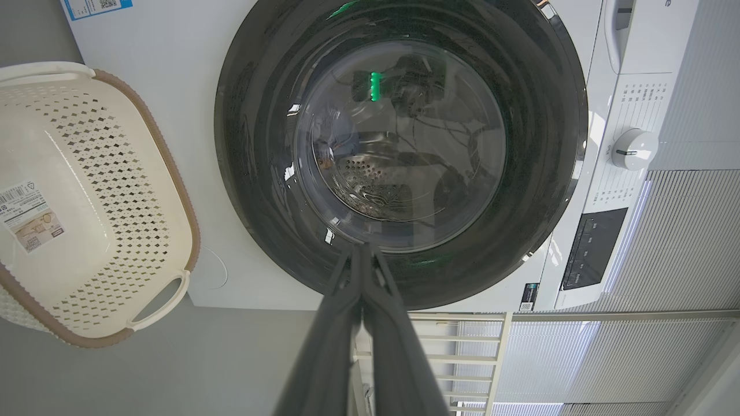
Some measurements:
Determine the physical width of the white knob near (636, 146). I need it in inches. Around 1.8 inches, I'd say.
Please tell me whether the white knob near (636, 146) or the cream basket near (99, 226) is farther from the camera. The cream basket.
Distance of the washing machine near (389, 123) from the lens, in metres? It's roughly 0.384 metres from the lens.
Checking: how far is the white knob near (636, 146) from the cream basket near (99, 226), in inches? They're about 28.8 inches apart.
